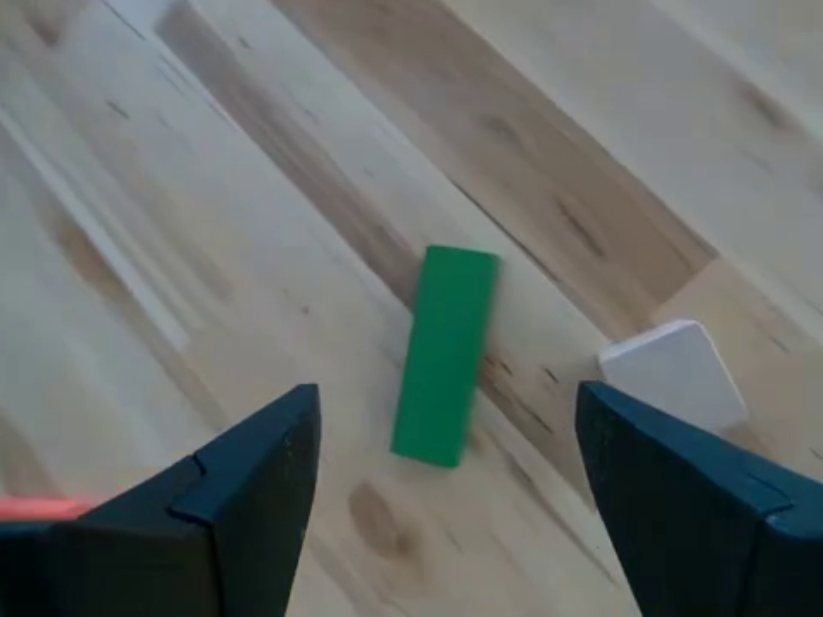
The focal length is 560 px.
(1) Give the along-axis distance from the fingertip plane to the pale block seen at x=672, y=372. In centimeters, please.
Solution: 4.7
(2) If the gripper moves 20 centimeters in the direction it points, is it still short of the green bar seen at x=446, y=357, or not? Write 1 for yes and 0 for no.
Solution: 0
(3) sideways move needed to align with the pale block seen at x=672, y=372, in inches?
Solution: right 2.6
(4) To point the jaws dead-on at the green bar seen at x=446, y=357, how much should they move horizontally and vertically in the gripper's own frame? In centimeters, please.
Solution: right 0.5, down 2.6
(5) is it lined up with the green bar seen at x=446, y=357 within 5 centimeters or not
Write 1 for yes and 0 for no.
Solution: 1
